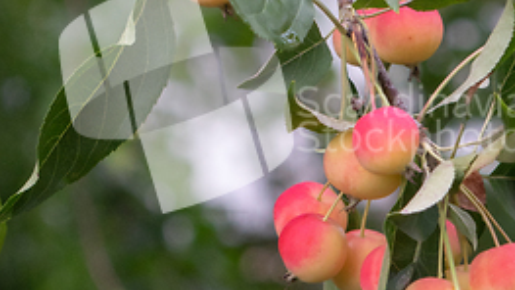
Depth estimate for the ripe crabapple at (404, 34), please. ~48.7 centimetres.
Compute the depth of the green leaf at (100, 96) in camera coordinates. ~47.7 centimetres.
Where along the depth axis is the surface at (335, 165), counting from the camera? ~44.4 centimetres.
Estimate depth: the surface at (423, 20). ~48.8 centimetres.
